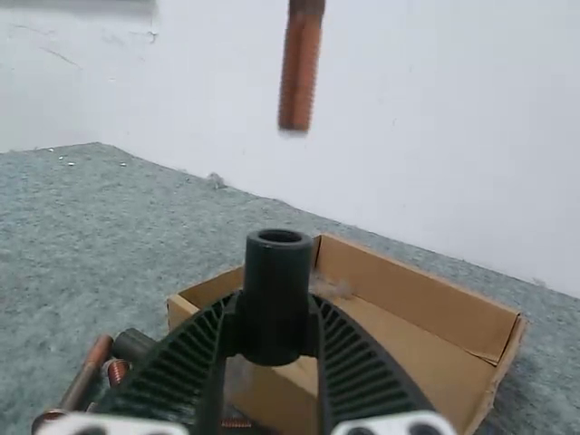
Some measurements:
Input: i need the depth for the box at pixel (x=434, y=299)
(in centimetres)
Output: I'd estimate 30.1 cm.
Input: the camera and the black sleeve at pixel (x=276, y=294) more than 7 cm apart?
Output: Yes.
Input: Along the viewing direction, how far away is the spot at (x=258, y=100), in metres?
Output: Estimated at 0.537 m.
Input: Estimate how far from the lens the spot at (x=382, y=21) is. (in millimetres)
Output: Close to 435 mm.
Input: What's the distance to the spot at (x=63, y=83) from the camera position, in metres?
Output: Somewhere near 0.714 m.
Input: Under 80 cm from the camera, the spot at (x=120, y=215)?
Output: Yes.
